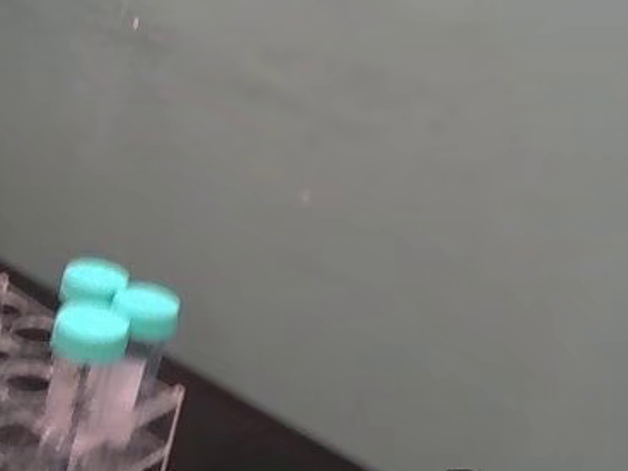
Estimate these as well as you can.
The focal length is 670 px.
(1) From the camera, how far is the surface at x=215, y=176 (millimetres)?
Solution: The z-distance from the camera to the surface at x=215, y=176 is 917 millimetres.
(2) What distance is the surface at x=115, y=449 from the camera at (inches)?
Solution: The camera sees the surface at x=115, y=449 at a depth of 13.4 inches.
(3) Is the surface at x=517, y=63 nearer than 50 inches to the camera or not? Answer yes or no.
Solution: yes
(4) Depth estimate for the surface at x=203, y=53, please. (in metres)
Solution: The surface at x=203, y=53 lies at roughly 0.888 metres from the camera.
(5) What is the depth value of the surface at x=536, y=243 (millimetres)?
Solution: The surface at x=536, y=243 is at a depth of 746 millimetres.
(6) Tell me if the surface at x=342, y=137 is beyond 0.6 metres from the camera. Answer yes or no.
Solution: yes
